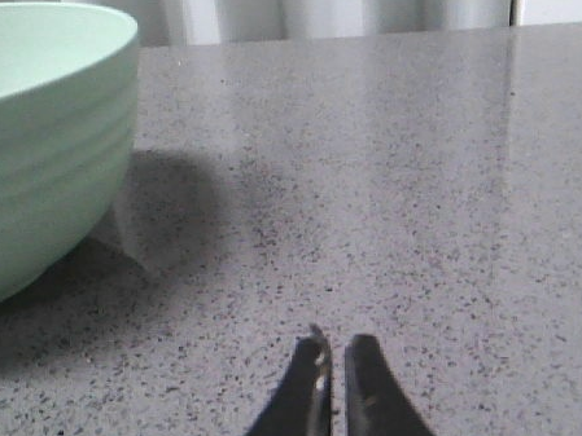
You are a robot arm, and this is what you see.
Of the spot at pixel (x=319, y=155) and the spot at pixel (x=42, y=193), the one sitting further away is the spot at pixel (x=319, y=155).
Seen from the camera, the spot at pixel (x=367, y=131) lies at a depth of 40.9 centimetres.
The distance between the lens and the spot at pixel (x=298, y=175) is 35.9 centimetres.
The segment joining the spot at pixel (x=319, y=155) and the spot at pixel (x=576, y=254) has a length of 16.3 centimetres.
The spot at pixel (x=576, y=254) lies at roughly 26.7 centimetres from the camera.
